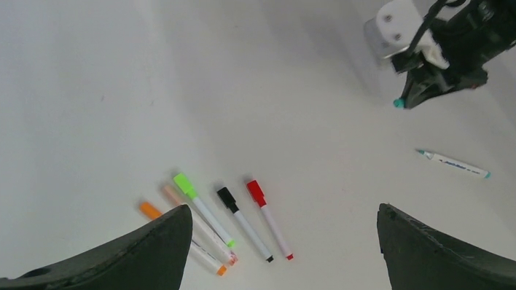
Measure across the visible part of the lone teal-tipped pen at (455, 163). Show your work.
Real size ≈ 11.9 cm
Endpoints: (415, 149), (489, 176)
Size in the image = √((489 − 415)² + (176 − 149)²) = 79 px
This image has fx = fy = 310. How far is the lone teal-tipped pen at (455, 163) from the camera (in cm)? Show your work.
Depth = focal length × real size ÷ size in the image = 310 × 11.9 ÷ 79 = 46.7 cm
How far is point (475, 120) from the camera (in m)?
0.50
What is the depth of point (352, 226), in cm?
40.1
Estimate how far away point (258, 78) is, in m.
0.45
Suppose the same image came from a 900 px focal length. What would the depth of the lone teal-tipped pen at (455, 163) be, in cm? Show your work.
Depth = focal length × real size ÷ size in the image = 900 × 11.9 ÷ 79 = 135.6 cm
